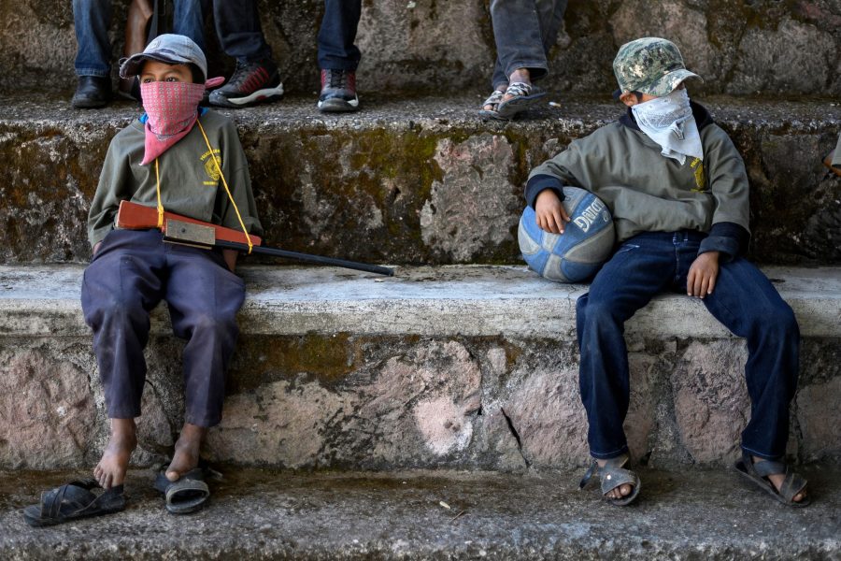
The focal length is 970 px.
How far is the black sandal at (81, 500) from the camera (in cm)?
264.3
